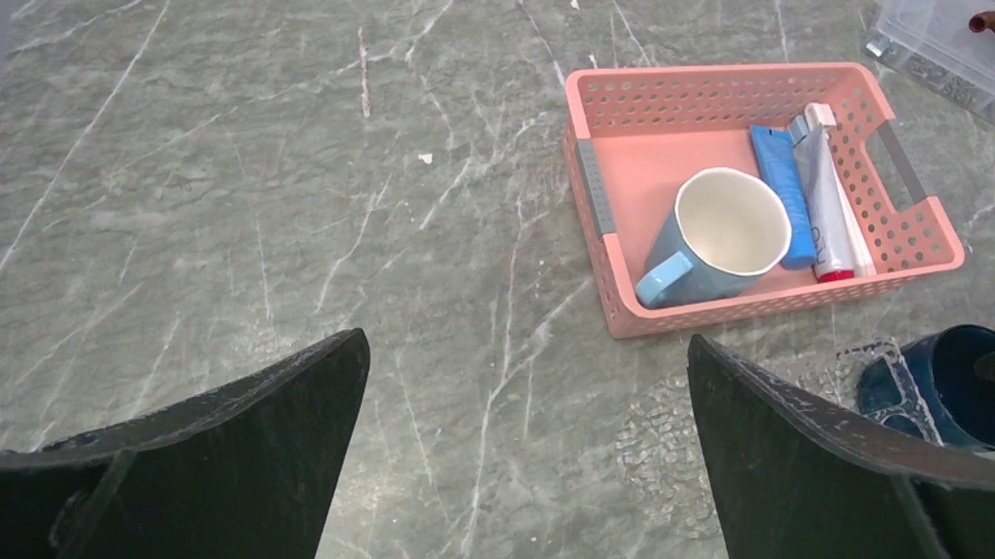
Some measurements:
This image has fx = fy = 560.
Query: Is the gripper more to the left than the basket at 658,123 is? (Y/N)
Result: Y
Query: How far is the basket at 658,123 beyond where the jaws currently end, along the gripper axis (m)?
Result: 0.362 m or so.
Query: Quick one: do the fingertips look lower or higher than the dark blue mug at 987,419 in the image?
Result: The fingertips are higher in the image.
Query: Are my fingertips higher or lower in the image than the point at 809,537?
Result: The fingertips are higher in the image.
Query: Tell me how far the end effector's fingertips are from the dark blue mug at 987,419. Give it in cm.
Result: The dark blue mug at 987,419 is 44.6 cm away.
